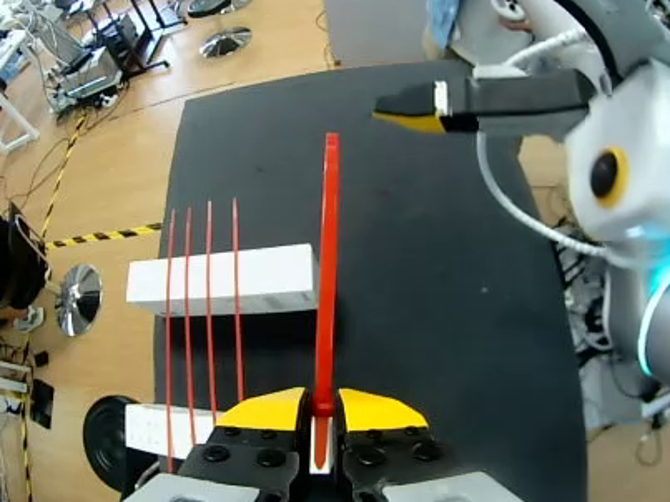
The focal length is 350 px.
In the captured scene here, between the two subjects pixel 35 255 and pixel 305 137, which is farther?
pixel 35 255

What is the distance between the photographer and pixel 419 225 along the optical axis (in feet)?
1.867

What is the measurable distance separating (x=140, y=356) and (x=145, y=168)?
1.015m

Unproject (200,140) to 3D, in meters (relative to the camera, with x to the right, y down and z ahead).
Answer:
(-0.288, -0.236, 0.690)

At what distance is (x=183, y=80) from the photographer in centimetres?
197.0

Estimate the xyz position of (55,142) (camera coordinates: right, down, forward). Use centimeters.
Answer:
(-211.4, -80.9, 195.1)

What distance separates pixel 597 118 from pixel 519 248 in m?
0.458

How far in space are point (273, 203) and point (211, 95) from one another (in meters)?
0.364

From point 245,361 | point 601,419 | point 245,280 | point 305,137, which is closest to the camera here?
point 245,280

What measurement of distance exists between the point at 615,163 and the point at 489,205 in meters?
0.489

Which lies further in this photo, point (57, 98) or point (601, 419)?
point (57, 98)

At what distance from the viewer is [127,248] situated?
1514 mm

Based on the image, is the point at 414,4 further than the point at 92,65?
No

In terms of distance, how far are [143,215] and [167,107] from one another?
783 mm

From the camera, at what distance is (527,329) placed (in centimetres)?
48.4

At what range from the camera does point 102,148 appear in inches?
71.72

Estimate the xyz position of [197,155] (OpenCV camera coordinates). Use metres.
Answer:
(-0.287, -0.198, 0.675)

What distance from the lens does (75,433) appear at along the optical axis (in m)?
1.171

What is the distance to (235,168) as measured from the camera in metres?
0.650

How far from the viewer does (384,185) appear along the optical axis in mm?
604

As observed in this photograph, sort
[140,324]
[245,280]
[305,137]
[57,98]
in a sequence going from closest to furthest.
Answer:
[245,280] < [305,137] < [140,324] < [57,98]

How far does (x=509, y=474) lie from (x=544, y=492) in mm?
81

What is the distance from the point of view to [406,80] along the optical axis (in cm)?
69.8
